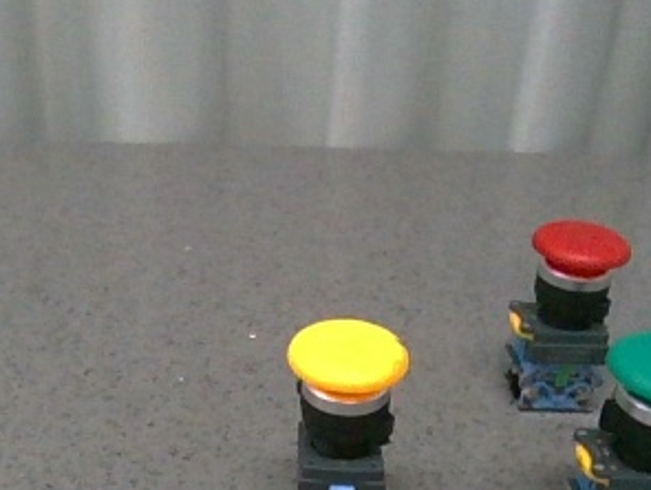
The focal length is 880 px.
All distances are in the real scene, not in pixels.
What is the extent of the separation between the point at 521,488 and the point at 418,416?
57 mm

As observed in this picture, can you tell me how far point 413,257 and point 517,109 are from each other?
224 millimetres

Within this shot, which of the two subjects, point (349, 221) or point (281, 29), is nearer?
point (349, 221)

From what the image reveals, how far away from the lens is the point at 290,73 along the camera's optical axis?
2.224ft

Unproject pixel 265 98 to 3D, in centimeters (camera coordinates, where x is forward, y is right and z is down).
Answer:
(68.8, -4.7, -11.2)

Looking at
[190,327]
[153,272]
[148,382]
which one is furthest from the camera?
[153,272]

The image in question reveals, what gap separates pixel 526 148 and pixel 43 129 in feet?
1.246

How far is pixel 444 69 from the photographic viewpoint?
69.1 centimetres

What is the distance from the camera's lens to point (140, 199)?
58.4cm

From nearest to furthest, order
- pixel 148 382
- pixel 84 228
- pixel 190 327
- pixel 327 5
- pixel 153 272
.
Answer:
pixel 148 382, pixel 190 327, pixel 153 272, pixel 84 228, pixel 327 5

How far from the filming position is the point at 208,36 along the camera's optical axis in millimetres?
664

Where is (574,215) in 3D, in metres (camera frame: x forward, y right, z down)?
(0.599, 0.162, -0.018)

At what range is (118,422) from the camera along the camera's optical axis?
358mm

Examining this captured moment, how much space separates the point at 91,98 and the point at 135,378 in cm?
35.3

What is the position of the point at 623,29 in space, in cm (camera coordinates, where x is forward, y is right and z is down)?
(69.4, 22.0, -15.9)

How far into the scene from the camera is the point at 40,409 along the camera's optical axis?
36.4 cm

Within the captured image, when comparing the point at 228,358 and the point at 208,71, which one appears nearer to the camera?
the point at 228,358

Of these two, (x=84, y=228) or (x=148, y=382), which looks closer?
(x=148, y=382)

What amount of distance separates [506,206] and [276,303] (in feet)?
0.695

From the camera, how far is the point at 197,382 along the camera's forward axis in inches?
15.34

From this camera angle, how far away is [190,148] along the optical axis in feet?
2.248

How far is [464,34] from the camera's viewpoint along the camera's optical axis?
679 mm

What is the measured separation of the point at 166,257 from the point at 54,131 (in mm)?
247
